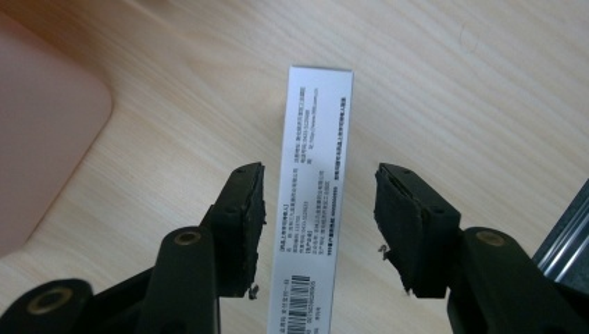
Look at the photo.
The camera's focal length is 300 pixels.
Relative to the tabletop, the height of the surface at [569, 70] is 0 mm.
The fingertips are 114 mm off the tabletop.
